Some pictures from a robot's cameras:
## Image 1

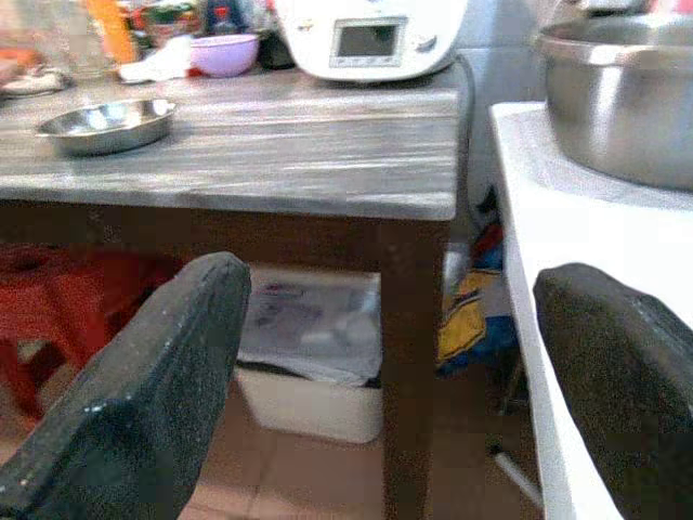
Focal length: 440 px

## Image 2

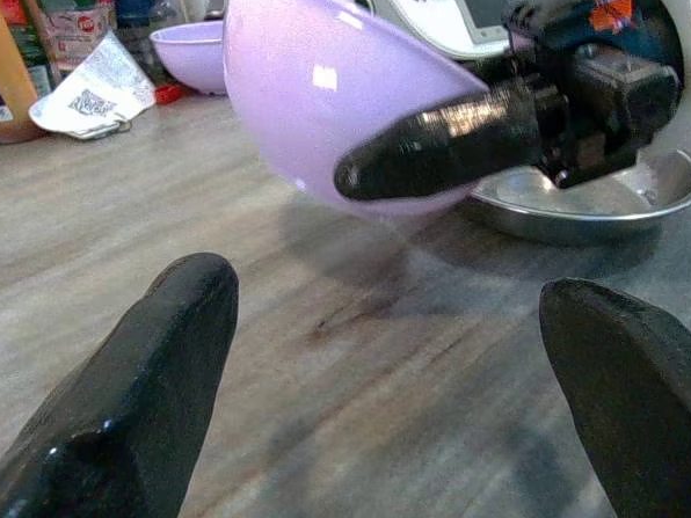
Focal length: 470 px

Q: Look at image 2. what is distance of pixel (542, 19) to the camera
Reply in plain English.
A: The distance from the camera to pixel (542, 19) is 13.7cm.
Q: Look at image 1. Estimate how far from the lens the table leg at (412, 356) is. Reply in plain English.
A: The z-distance from the camera to the table leg at (412, 356) is 46.4cm.
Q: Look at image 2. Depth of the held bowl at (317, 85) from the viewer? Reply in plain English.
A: Judging by eye, the held bowl at (317, 85) is 15.0cm from the camera.
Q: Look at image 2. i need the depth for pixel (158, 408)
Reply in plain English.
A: Along the camera's viewing axis, pixel (158, 408) is 6.4cm out.
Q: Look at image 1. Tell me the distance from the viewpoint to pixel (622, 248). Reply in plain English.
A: The range from the camera to pixel (622, 248) is 27.6cm.
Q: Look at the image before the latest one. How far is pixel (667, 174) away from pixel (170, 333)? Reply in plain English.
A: The distance separating pixel (667, 174) and pixel (170, 333) is roughly 38.6cm.
